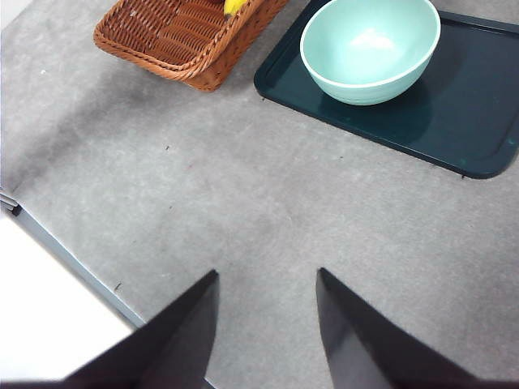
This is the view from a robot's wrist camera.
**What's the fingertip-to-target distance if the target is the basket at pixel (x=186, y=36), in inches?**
17.4 in

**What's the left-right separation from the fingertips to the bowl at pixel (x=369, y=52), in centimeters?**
right: 10.5 cm

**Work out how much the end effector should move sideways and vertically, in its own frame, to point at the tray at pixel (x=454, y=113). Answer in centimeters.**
right: 16.7 cm, up: 2.1 cm

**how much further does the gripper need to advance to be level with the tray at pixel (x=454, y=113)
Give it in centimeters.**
22.7 cm

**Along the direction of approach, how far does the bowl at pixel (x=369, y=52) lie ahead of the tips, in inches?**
11.7 in

